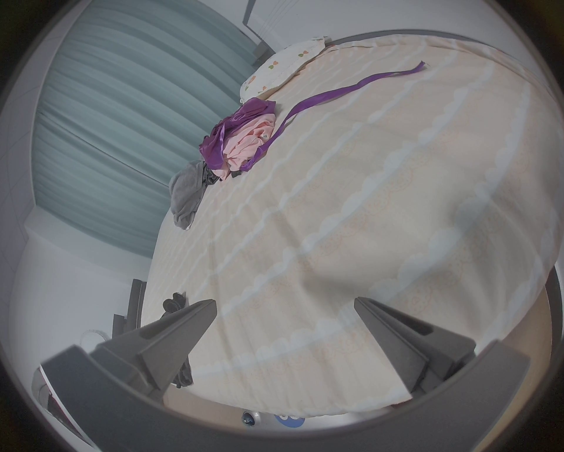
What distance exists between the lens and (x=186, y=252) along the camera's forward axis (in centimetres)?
41.7

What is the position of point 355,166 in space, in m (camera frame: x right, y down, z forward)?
(0.078, -0.064, 0.144)

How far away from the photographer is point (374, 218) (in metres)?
0.115

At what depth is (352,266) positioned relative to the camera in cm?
11.4

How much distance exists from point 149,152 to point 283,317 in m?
1.917

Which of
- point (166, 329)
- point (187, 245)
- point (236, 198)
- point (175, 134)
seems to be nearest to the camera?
point (166, 329)

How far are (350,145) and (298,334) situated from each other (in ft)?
0.684

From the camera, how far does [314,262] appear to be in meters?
0.139

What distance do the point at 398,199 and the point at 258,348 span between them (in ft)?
0.658

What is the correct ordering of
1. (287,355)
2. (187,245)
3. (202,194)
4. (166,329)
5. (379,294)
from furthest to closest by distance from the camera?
(202,194)
(187,245)
(287,355)
(379,294)
(166,329)

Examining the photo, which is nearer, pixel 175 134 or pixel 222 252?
pixel 222 252

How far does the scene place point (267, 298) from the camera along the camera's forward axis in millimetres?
160

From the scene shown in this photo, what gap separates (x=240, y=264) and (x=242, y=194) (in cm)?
14.4

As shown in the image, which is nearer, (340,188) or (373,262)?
(373,262)

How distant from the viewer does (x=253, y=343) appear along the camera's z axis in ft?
0.484

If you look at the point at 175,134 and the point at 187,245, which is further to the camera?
the point at 175,134

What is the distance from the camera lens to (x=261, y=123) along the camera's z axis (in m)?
0.304

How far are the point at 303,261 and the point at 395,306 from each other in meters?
0.089

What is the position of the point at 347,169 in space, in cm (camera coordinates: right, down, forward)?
(7.1, -6.1, 15.1)

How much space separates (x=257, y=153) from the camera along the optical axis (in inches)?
11.82

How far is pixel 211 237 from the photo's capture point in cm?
31.9

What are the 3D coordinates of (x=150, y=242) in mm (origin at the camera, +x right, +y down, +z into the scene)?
(-2126, 255, 1988)

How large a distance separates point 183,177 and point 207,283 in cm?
41.5
